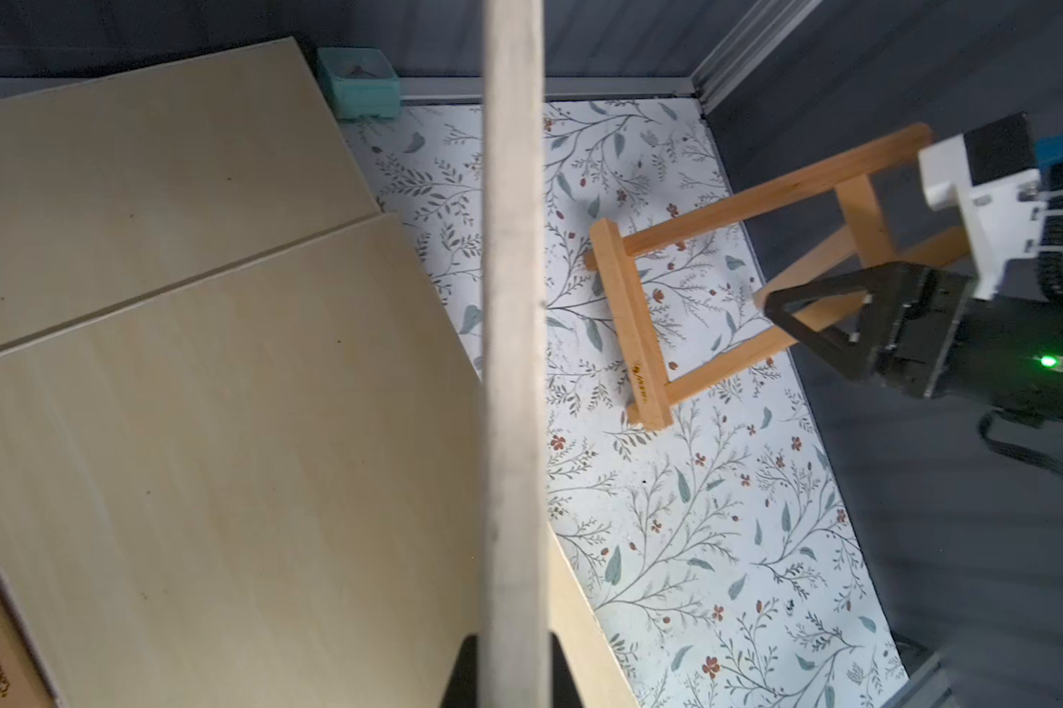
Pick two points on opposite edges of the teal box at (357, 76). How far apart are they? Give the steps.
Real size ~ 6.0 cm
Endpoints: (356, 47), (360, 119)
Size in pixels = sqrt((360 - 356)**2 + (119 - 47)**2) = 72 px
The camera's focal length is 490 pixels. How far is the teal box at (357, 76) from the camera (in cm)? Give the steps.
Depth = focal length * real size / size in pixels = 490 * 6.0 / 72 = 40.8 cm
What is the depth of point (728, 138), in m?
0.656
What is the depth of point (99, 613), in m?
0.273
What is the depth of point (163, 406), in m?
0.302
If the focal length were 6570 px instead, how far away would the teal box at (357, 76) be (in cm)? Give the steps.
Depth = focal length * real size / size in pixels = 6570 * 6.0 / 72 = 547.5 cm
